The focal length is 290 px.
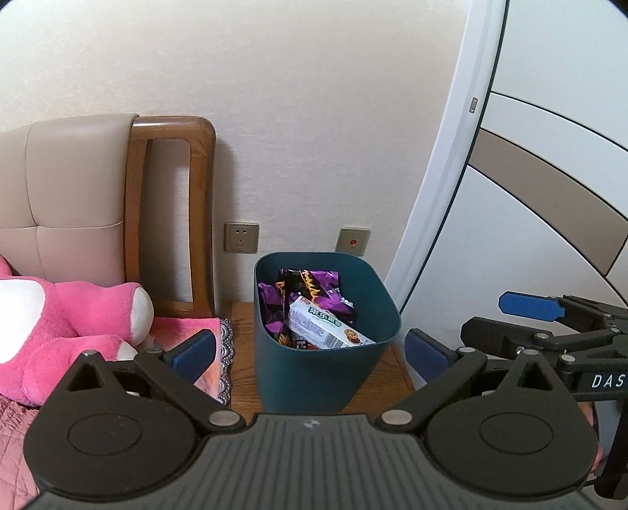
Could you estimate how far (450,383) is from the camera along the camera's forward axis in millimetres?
72

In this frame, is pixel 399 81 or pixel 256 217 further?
pixel 256 217

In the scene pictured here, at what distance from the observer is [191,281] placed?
0.608 m

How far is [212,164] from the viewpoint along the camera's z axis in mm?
513

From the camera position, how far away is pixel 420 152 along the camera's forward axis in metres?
0.628

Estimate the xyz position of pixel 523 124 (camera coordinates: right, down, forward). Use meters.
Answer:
(0.398, -0.264, 0.405)

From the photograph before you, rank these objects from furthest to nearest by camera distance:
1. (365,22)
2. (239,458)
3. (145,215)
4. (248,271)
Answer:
(248,271)
(145,215)
(365,22)
(239,458)

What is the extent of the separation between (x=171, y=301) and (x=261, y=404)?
32.4cm

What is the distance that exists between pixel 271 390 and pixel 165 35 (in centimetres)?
70.8

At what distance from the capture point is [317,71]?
48.9 cm

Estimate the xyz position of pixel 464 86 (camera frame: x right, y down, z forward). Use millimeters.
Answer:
(325, -383, 486)

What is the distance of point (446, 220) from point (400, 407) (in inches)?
27.19

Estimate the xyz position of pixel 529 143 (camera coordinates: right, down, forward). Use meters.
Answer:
(0.398, -0.222, 0.400)

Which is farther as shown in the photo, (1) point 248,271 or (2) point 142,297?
(1) point 248,271

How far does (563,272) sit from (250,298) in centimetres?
74.6

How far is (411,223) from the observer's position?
2.410 ft

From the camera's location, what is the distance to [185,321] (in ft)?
2.139

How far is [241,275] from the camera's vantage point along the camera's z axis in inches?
30.19

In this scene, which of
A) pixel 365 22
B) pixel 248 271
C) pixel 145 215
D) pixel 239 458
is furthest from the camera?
pixel 248 271

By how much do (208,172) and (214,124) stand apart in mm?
110

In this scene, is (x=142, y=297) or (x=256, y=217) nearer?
(x=142, y=297)

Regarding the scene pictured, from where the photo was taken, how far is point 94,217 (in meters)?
0.467

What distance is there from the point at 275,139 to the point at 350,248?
348 millimetres
